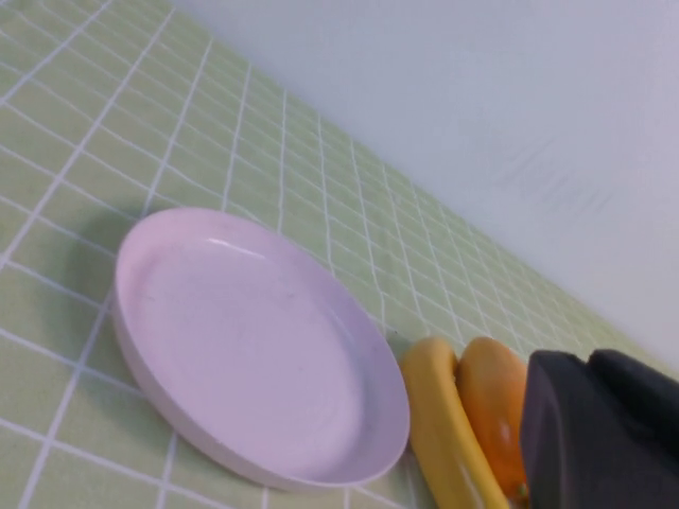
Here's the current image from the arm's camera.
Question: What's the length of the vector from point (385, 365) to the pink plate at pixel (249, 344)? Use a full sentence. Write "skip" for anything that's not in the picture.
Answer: The vector from point (385, 365) to the pink plate at pixel (249, 344) has a length of 9.4 centimeters.

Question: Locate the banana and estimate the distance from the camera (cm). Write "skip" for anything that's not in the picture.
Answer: (440, 425), 35.6 centimeters

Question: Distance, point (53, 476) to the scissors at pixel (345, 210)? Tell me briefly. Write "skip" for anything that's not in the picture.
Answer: skip

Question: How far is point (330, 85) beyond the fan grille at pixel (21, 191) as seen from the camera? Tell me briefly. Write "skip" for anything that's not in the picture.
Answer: skip

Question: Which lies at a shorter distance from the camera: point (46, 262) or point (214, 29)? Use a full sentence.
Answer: Checking point (46, 262) against point (214, 29), the one with less depth is point (46, 262).

